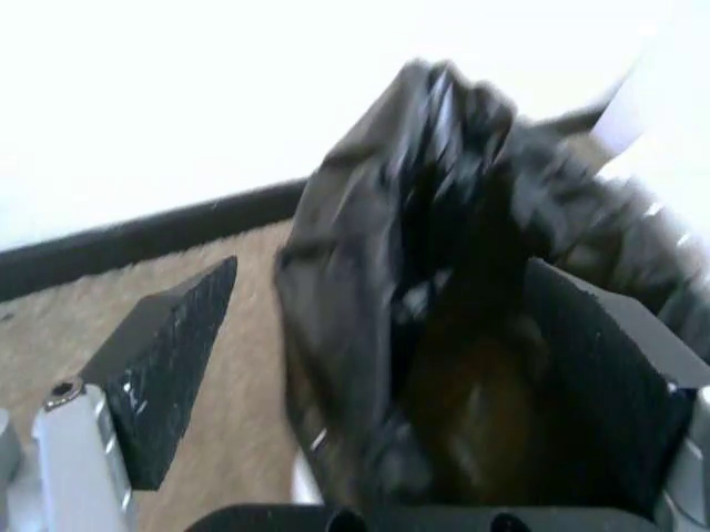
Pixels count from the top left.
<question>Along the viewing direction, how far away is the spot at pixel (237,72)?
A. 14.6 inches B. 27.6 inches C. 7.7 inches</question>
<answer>A. 14.6 inches</answer>
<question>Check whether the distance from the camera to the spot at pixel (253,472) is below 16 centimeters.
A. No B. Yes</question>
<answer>A. No</answer>
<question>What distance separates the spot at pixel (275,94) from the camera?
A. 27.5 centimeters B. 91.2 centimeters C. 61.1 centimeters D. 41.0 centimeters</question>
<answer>D. 41.0 centimeters</answer>
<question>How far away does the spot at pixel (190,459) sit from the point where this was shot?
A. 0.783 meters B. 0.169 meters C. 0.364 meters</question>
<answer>C. 0.364 meters</answer>
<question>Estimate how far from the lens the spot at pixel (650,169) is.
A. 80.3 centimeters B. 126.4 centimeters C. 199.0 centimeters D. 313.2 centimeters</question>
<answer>A. 80.3 centimeters</answer>
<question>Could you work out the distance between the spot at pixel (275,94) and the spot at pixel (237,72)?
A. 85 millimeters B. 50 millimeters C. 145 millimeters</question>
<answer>B. 50 millimeters</answer>
